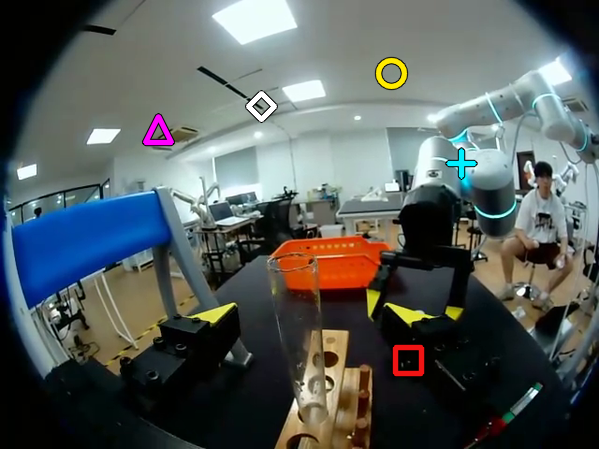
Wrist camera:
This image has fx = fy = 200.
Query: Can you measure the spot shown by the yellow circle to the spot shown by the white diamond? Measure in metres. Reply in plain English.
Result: Straight-line distance, the spot shown by the yellow circle to the spot shown by the white diamond: 2.23m.
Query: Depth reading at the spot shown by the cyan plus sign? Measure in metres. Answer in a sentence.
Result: The z-distance from the camera to the spot shown by the cyan plus sign is 0.27m.
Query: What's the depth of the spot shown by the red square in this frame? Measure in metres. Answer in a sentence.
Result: Relative to the camera, the spot shown by the red square sits at a depth of 0.07m.
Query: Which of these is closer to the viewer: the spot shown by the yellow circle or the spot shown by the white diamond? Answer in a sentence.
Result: The nearer to the camera, of the spot shown by the yellow circle and the spot shown by the white diamond, is the spot shown by the yellow circle.
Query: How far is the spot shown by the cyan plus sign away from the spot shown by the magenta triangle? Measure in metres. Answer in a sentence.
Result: The straight-line distance between the spot shown by the cyan plus sign and the spot shown by the magenta triangle is 4.14m.
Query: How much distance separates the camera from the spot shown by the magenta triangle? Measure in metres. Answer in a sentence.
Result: Seen from the camera, the spot shown by the magenta triangle lies at a depth of 2.45m.
